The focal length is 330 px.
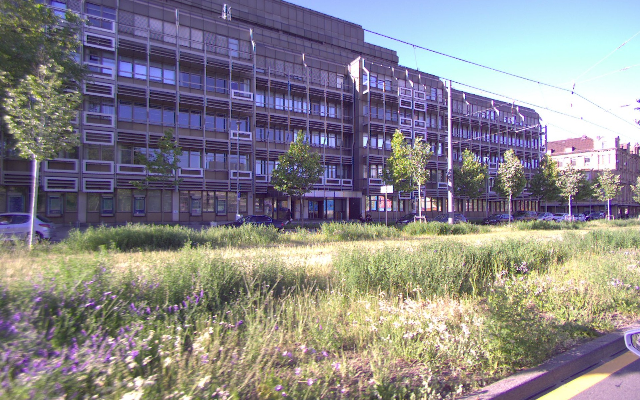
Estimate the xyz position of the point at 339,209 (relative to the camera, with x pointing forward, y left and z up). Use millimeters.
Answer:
(44910, -2292, -958)

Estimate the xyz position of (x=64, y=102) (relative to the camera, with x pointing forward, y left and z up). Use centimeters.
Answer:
(1129, 886, 332)

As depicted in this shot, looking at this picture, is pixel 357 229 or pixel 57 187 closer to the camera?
pixel 357 229

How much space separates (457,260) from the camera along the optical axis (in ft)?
21.0

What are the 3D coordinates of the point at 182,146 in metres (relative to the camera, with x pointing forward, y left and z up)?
(32.88, 14.03, 5.41)

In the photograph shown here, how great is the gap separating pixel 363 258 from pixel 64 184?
32.1 meters

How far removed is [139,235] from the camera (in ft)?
33.8

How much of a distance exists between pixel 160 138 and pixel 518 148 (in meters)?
61.4

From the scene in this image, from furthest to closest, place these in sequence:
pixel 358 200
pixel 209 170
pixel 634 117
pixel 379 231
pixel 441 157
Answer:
1. pixel 441 157
2. pixel 358 200
3. pixel 209 170
4. pixel 379 231
5. pixel 634 117

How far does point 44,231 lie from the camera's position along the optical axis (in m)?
15.1

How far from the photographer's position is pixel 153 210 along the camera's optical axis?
31441 mm

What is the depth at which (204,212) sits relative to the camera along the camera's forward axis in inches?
1326

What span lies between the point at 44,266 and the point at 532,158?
253ft

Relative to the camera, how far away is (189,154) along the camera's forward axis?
33.3 metres

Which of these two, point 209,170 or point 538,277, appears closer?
point 538,277

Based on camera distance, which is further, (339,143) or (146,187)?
(339,143)

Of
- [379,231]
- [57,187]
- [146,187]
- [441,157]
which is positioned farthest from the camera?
[441,157]

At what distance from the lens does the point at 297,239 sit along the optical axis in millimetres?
13566

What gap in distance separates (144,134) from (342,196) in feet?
80.2

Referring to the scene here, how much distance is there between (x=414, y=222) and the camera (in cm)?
1849

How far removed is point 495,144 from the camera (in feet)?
192

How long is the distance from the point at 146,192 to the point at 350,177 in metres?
24.3

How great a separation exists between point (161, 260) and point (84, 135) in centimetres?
2732
